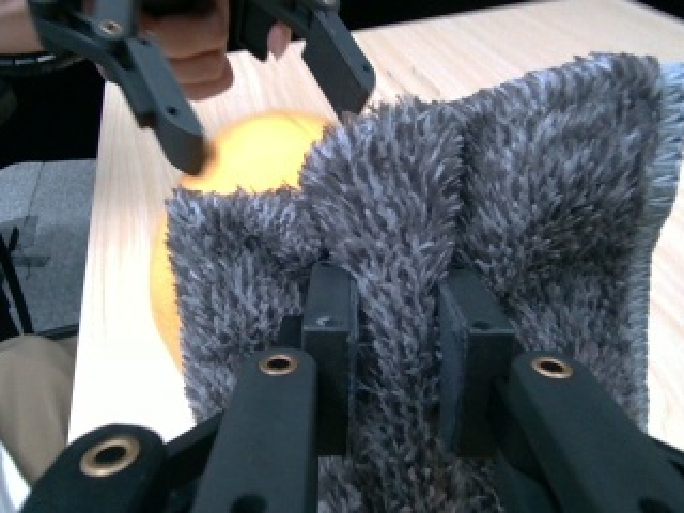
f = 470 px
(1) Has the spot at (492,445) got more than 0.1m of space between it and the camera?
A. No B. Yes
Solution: A. No
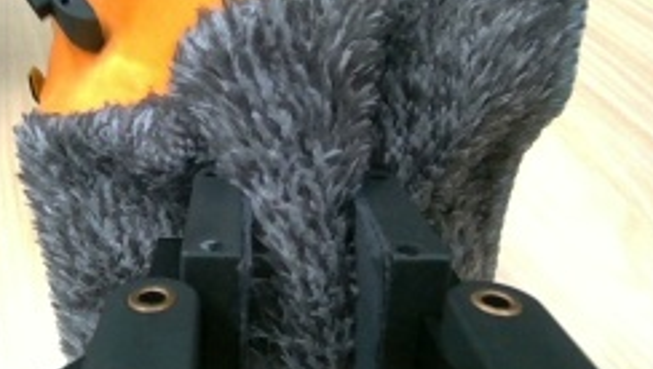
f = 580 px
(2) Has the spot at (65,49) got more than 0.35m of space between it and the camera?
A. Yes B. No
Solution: B. No
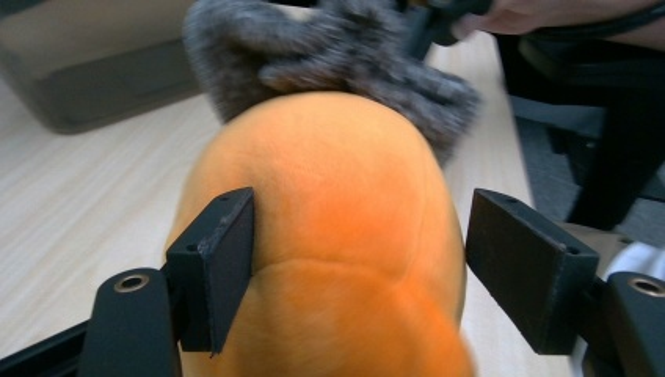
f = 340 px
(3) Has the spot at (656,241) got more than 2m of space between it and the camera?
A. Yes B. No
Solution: B. No
